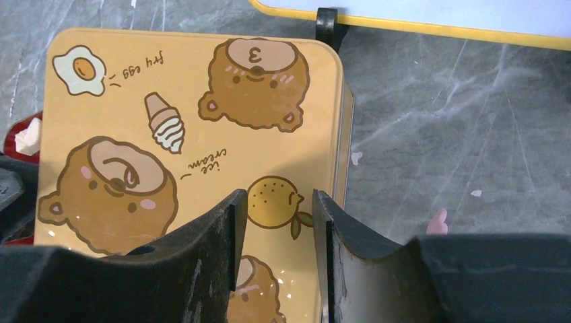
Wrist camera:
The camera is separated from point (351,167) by 20.8 cm.
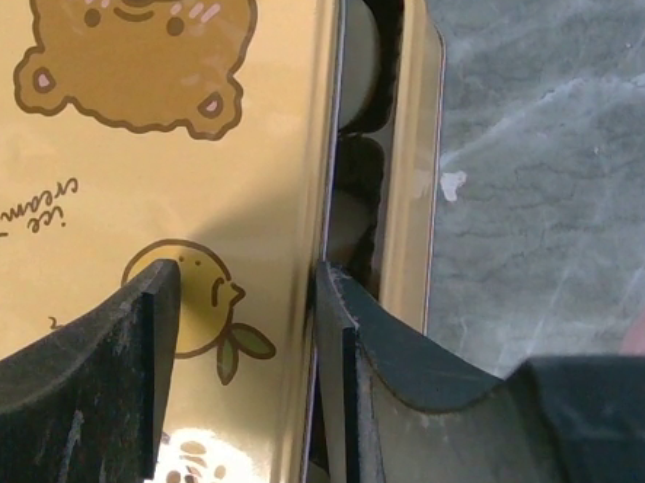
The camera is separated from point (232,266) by 14.7 cm.
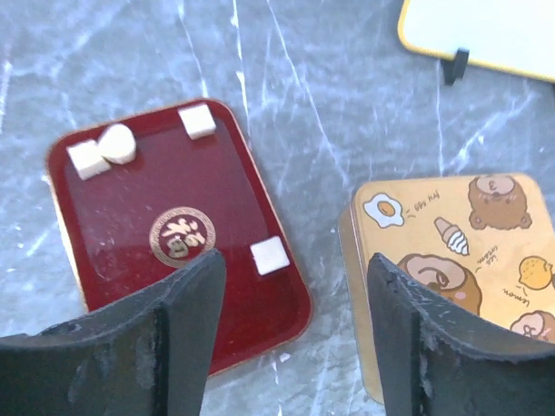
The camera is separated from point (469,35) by 41.5 cm.
